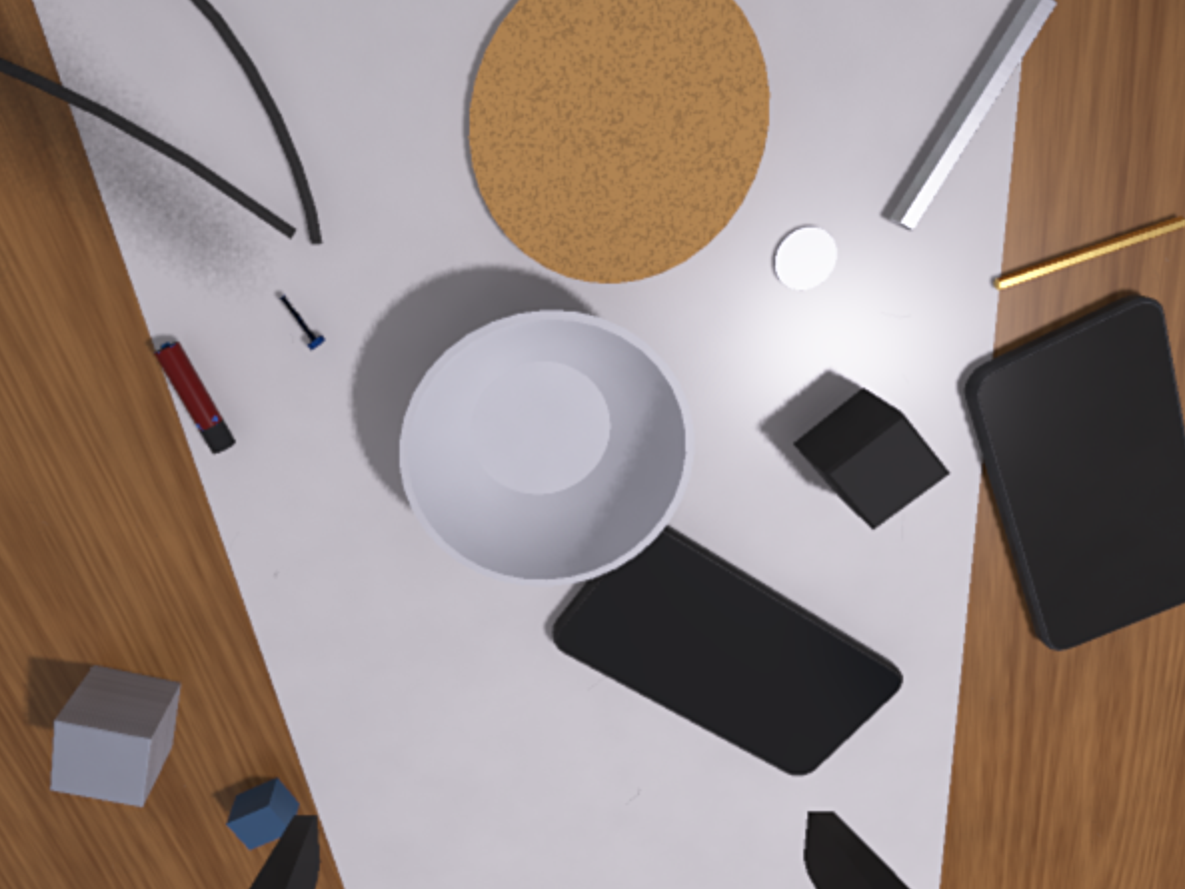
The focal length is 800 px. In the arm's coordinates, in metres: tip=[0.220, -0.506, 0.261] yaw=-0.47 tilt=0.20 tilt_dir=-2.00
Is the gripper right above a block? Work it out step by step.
Block: at (872, 458)
Going straight down, the gripper lands at: (508, 413)
Offset right in the image ≈ 0.132 m
Offset up in the image ≈ -0.009 m
Image right, in the arm's axes = (cos(yaw), sin(yaw)) = (cos(-0.47), sin(-0.47)) = (0.892, -0.453)
Image up, in the arm's axes = (-sin(yaw), cos(yaw)) = (0.453, 0.892)
Move = offset right × image right + offset up × image up = 0.132 × (0.892, -0.453) + (-0.009) × (0.453, 0.892) = (0.114, -0.068) m
New position = tip + move = (0.220, -0.506) + (0.114, -0.068) = (0.334, -0.574) m
Length of the move = √(0.114² + (-0.068)²) = 0.133 m
Lined up (within 0.02 m)? 0.133 ≥ 0.02, so no
